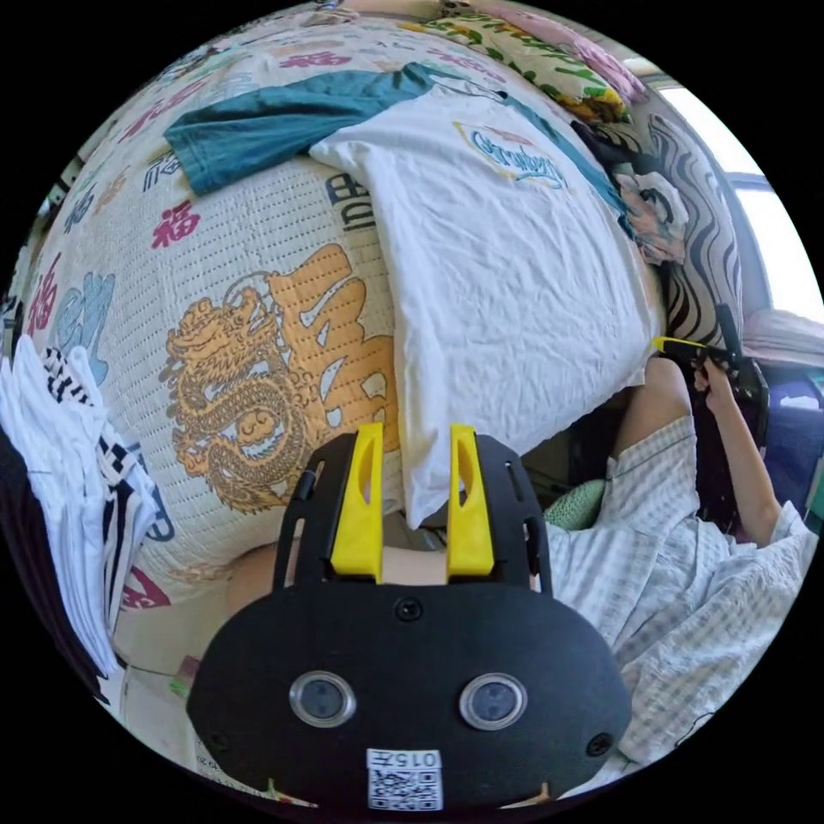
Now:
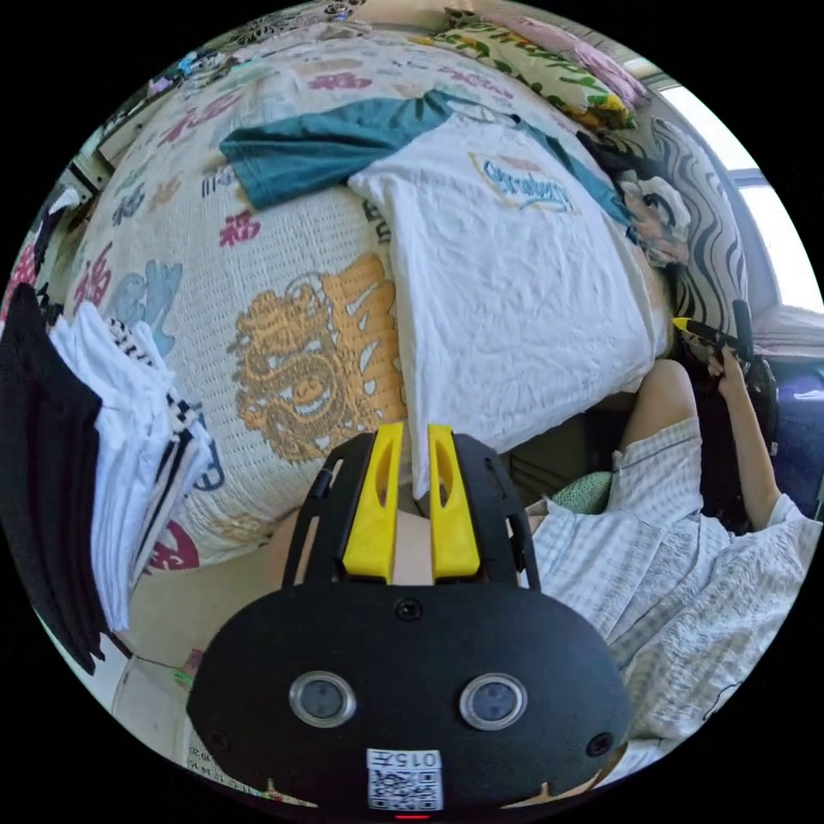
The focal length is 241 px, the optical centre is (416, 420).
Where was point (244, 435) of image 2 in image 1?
[186, 482]
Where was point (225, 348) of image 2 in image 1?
[156, 375]
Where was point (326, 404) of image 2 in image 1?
[280, 442]
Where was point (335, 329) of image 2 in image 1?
[286, 345]
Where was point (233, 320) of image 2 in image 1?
[163, 340]
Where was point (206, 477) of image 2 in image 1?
[156, 527]
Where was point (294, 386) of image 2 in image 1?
[239, 421]
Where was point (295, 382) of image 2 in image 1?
[239, 416]
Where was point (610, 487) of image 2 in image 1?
[603, 497]
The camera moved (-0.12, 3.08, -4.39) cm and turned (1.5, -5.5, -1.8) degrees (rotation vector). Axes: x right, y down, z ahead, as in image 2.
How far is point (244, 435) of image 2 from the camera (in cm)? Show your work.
Match in image 1: (186, 482)
Lens distortion: too large to triangulate
Depth ≈ 18.1 cm
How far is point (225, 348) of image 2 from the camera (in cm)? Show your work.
Match in image 1: (156, 375)
Lens distortion: too large to triangulate
Depth ≈ 17.0 cm
